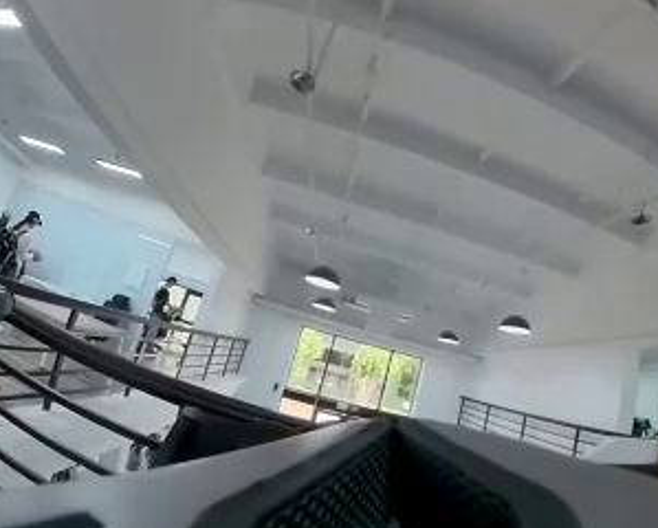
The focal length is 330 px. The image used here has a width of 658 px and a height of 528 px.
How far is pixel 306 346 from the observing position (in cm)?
741.6

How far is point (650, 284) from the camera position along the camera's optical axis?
10.458ft

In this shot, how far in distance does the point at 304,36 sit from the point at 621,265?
5.10m

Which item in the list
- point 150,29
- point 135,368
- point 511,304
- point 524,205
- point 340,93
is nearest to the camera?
point 135,368

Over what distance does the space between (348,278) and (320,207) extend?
7.463 ft

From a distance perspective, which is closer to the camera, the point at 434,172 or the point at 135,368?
the point at 135,368

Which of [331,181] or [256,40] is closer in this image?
[256,40]

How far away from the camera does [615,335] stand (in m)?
3.63

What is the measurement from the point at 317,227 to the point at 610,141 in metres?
4.81

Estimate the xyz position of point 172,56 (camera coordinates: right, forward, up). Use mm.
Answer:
(-1308, 2371, 1619)

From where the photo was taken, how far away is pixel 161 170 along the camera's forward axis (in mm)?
2975

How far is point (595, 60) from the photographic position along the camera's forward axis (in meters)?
1.71

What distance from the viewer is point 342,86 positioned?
311.8 cm

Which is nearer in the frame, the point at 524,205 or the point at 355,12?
the point at 355,12

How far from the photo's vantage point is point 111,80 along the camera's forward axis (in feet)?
6.36

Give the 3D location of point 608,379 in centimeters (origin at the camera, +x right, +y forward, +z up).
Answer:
(396.8, 365.3, -176.9)

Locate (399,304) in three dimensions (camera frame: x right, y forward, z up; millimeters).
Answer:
(1546, 7272, -921)

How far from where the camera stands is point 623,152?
2348 mm

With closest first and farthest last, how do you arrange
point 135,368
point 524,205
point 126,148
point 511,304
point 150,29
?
point 135,368
point 150,29
point 126,148
point 524,205
point 511,304

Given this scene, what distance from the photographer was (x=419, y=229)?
5253 mm

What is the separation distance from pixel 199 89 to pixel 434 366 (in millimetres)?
6618

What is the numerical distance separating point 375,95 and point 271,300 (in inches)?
215.90

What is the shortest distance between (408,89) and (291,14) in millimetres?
1233
